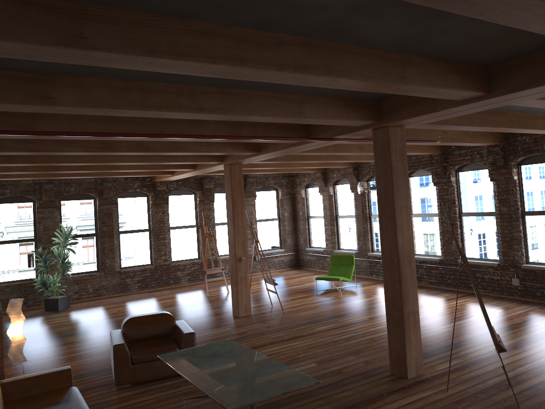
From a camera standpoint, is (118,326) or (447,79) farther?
(118,326)

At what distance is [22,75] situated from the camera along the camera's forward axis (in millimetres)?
3736

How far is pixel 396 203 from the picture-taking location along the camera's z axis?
579cm

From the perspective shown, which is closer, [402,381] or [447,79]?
[447,79]

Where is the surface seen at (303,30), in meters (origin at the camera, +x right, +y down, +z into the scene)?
(0.21, -1.05, 3.24)

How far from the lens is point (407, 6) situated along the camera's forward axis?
9.69 feet

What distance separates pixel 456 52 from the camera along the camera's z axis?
399 centimetres

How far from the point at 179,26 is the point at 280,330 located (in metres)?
6.46

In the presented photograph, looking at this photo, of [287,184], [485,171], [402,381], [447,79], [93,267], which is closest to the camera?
[447,79]

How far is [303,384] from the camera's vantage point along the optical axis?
4.29 meters

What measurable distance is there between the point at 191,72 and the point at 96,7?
0.71 m

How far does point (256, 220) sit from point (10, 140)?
9785 mm

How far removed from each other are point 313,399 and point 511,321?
4361mm

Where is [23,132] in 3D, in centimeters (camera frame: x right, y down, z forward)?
(-235, -47, 444)

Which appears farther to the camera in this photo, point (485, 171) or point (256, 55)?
point (485, 171)

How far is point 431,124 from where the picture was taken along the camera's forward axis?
20.5ft

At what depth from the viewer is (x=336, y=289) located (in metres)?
11.7

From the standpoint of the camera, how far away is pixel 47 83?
3.83 metres

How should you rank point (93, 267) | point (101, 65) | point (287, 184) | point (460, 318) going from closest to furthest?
1. point (101, 65)
2. point (460, 318)
3. point (93, 267)
4. point (287, 184)

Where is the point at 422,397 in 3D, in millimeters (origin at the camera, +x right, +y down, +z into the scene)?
(1648, 2347, 5167)

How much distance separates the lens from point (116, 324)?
375 inches

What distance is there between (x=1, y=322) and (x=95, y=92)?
10.2 feet

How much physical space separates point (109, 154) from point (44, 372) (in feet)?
10.5
